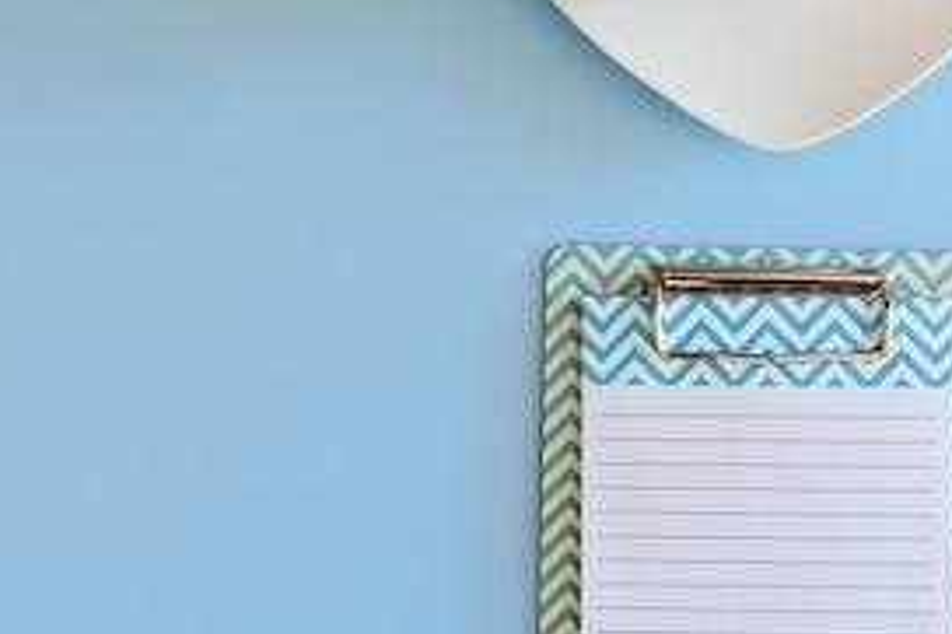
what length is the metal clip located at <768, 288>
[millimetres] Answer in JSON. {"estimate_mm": 64}
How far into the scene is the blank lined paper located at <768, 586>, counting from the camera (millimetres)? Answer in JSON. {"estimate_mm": 749}
